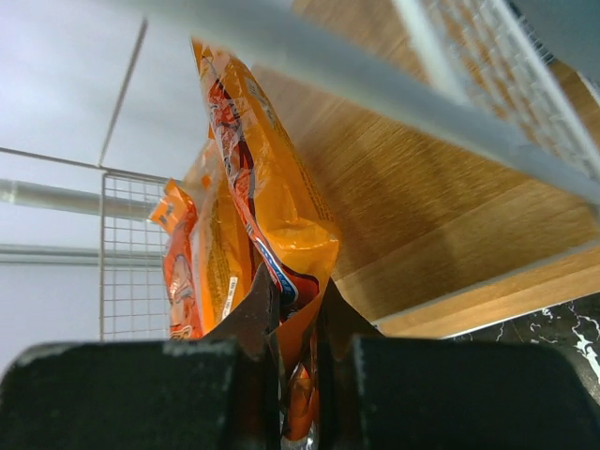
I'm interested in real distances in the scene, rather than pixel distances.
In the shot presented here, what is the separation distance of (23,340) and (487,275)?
2.624 ft

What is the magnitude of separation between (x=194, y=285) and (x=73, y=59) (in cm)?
37.2

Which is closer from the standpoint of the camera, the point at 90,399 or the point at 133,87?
the point at 90,399

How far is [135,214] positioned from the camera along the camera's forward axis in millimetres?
381

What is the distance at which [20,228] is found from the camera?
676mm

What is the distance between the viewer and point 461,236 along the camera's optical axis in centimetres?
11.9

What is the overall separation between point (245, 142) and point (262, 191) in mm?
27

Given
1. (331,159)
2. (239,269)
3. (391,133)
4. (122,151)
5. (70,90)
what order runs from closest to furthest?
(391,133) < (331,159) < (239,269) < (70,90) < (122,151)

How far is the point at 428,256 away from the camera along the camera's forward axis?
5.02 inches

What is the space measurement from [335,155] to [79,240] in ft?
2.502

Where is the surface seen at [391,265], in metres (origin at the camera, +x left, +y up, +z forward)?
(-0.033, -0.014, 0.140)

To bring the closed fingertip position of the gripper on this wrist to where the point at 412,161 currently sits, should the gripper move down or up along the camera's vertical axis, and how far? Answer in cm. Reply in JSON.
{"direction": "up", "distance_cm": 4.4}

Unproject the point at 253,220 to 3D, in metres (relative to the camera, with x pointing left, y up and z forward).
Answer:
(0.014, 0.002, 0.105)

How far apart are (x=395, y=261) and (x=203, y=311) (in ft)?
0.411

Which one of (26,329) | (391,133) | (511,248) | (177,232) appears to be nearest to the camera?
(511,248)

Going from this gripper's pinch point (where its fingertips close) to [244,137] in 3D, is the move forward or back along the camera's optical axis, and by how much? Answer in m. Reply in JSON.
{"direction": "back", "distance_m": 0.023}

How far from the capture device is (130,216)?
380 mm

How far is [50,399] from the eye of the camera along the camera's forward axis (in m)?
0.030

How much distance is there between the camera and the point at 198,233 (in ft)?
0.779

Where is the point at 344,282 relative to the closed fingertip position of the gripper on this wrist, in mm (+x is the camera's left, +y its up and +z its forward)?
(-19, -4, 8)

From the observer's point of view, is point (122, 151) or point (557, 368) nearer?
point (557, 368)

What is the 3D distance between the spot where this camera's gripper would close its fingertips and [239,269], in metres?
0.059

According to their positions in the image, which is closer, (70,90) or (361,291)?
(361,291)

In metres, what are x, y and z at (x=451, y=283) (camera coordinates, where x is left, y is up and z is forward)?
(-0.049, -0.018, 0.121)

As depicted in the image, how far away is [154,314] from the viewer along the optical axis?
79.5cm

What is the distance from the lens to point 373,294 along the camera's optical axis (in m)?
0.146

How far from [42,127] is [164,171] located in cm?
19.1
